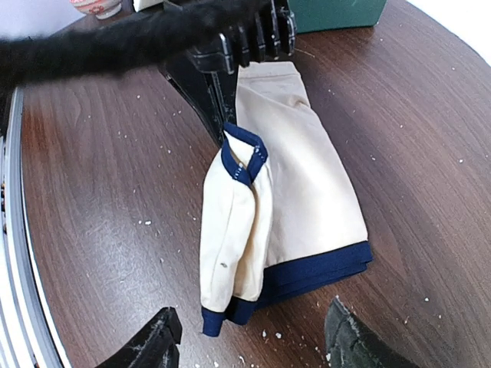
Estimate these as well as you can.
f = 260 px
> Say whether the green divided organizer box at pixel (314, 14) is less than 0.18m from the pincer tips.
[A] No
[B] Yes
A
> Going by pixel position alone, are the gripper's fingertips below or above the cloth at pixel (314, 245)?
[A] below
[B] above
A
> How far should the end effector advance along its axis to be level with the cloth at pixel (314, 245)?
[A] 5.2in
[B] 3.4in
B
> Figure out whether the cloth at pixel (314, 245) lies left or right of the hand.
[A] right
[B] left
A
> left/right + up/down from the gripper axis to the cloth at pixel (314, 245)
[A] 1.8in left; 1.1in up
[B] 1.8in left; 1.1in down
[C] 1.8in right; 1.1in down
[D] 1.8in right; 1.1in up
C
